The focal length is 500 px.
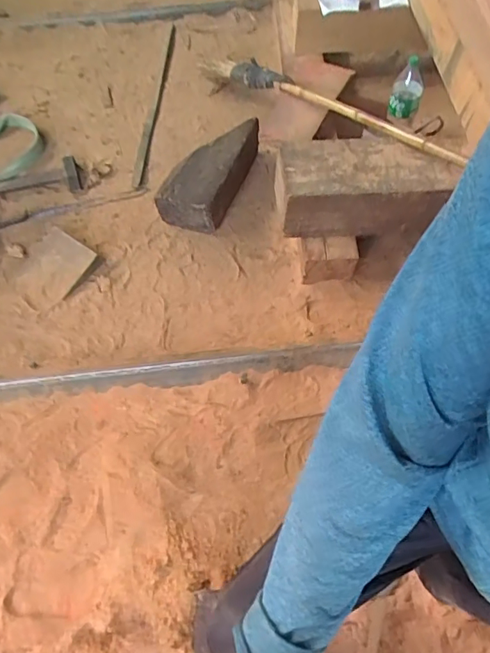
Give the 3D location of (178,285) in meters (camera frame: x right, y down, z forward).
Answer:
(-0.199, -0.122, 1.484)

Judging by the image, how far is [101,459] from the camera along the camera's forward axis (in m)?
1.25

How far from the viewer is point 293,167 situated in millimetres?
1245

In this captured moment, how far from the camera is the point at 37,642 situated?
3.664 feet

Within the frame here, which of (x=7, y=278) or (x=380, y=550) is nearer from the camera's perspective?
(x=380, y=550)

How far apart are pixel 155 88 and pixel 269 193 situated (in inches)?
27.48

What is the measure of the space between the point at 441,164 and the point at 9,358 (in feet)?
4.15

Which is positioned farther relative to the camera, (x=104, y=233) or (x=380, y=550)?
(x=104, y=233)

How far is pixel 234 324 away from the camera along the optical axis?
140.7cm

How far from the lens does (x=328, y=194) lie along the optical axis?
123.7 cm

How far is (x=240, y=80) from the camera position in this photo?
162.1 cm

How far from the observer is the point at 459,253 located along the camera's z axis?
0.25 metres

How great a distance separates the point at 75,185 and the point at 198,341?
697 millimetres

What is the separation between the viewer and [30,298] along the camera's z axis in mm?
1443

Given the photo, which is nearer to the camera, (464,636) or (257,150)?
(464,636)

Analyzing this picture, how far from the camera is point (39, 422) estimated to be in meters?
1.28

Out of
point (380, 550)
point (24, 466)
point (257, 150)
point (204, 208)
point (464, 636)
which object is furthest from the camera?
point (257, 150)

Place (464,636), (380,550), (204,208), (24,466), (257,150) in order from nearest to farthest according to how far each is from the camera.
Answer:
1. (380,550)
2. (464,636)
3. (24,466)
4. (204,208)
5. (257,150)

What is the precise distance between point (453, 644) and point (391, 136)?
4.141ft

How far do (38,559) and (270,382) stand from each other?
0.70 metres

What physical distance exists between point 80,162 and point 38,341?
633mm

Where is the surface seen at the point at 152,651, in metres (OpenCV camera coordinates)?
(-0.198, 0.693, 1.069)

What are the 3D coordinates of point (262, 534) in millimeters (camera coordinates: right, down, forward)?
(42, 508, 1220)
